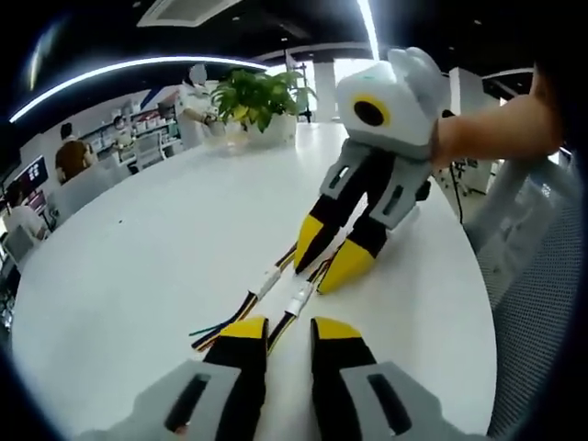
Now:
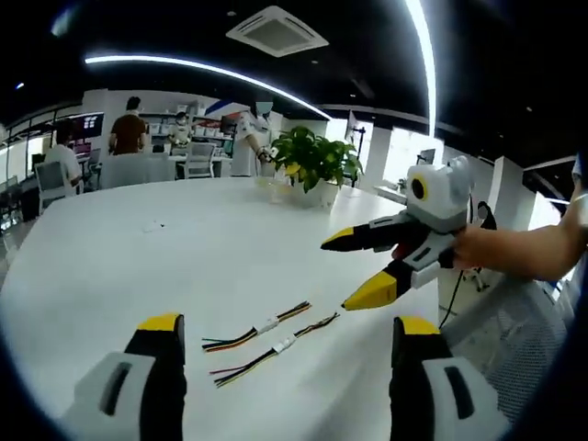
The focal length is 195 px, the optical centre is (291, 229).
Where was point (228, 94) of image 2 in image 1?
[158, 80]
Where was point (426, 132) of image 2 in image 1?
[370, 56]
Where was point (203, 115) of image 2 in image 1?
[139, 110]
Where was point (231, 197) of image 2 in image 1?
[186, 166]
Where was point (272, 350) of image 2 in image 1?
[287, 314]
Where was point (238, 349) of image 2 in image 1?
hidden
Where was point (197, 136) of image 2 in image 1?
[141, 132]
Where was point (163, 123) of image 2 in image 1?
[104, 136]
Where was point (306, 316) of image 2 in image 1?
hidden
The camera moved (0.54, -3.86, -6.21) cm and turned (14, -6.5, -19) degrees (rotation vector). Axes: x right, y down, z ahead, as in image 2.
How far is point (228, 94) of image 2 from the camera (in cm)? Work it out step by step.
Same point in image 1: (158, 80)
Lens distortion: too large to triangulate
Estimated depth ≈ 450.0 cm
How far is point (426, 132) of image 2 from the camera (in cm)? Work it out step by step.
Same point in image 1: (370, 56)
Lens distortion: too large to triangulate
Estimated depth ≈ 398.9 cm
